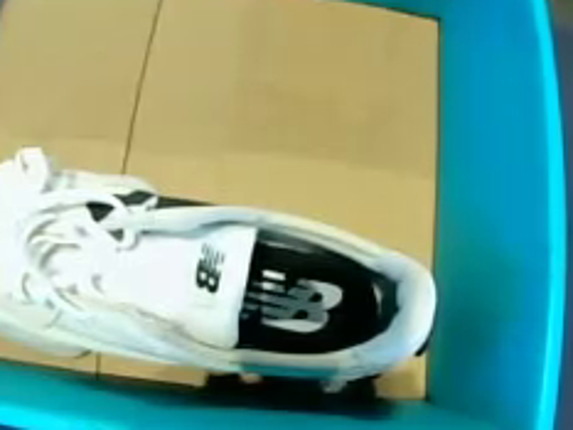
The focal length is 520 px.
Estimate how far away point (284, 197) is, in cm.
33.2
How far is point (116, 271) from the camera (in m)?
0.222
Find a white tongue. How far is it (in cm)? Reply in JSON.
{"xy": [178, 278], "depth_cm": 21.7}
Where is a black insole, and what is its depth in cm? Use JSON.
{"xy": [313, 303], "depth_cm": 27.5}
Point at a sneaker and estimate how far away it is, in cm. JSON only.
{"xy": [67, 261], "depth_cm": 22.5}
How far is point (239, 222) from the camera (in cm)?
22.6
